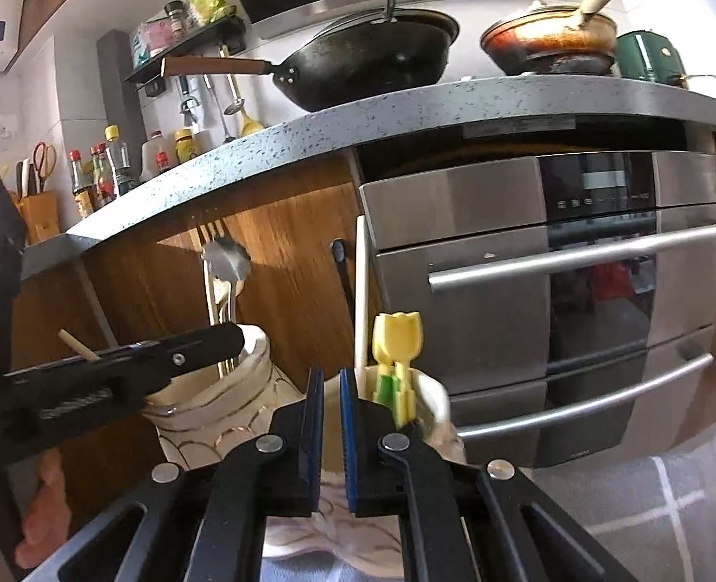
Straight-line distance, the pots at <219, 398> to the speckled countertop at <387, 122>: 10.9 in.
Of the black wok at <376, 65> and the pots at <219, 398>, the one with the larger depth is the black wok.
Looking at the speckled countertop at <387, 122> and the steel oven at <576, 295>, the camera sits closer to the speckled countertop.
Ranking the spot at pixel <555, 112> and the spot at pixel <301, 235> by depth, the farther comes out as the spot at pixel <301, 235>.
